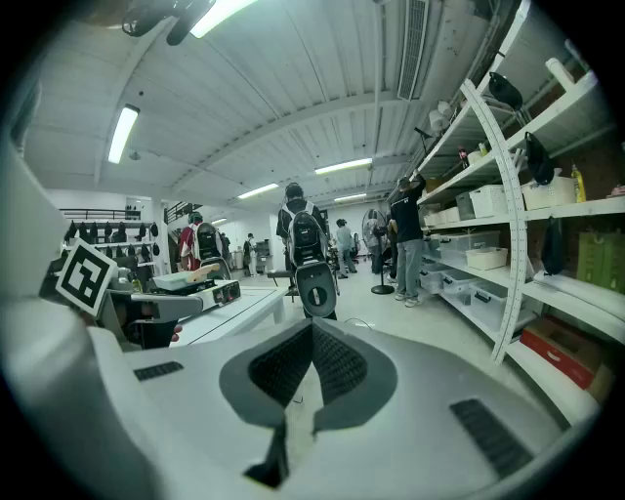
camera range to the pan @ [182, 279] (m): 0.39
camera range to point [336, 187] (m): 4.80
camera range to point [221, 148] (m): 2.13
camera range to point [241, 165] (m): 2.84
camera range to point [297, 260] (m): 1.24
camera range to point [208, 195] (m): 3.88
